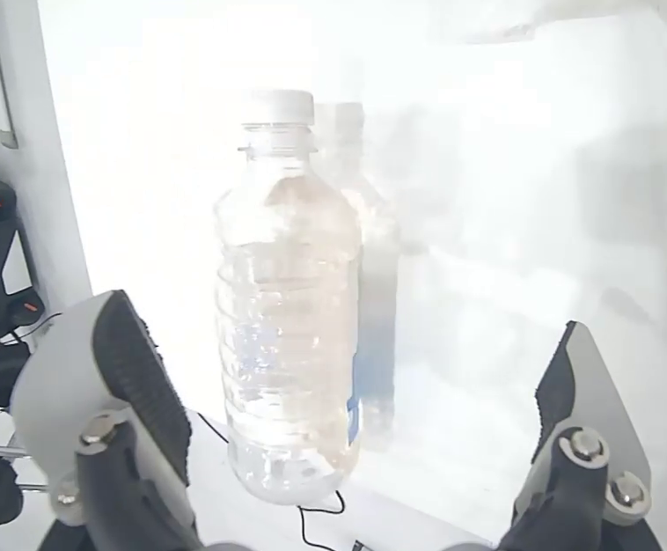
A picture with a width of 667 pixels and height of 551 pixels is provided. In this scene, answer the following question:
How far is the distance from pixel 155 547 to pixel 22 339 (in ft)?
6.804

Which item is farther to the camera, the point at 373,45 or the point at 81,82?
the point at 81,82

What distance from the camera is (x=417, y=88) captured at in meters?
0.169

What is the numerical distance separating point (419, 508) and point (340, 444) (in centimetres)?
8.4

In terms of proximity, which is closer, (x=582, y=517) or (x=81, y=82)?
(x=582, y=517)

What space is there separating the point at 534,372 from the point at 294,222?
11.7 cm

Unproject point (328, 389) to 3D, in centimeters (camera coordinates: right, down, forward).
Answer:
(-0.2, 4.7, 17.2)

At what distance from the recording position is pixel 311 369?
168mm

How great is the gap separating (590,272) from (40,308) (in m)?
2.007

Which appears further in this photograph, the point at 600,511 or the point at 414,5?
the point at 414,5

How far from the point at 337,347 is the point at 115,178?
0.209 metres

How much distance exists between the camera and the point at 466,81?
6.22 inches

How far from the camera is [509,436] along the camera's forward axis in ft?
0.609

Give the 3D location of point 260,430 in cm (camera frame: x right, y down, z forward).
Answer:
(-3.1, 6.6, 17.6)

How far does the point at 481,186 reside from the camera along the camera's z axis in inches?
6.48

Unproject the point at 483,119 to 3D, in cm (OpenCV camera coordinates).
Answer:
(5.6, -5.9, 15.8)

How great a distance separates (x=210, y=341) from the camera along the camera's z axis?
0.282m

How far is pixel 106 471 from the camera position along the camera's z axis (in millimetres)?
72

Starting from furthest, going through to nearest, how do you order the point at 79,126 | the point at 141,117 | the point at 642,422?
1. the point at 79,126
2. the point at 141,117
3. the point at 642,422

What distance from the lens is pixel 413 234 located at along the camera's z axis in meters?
0.186

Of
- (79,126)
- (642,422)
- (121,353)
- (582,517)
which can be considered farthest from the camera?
(79,126)

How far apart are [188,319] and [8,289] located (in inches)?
67.83

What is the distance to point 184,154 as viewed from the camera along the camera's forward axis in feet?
0.810
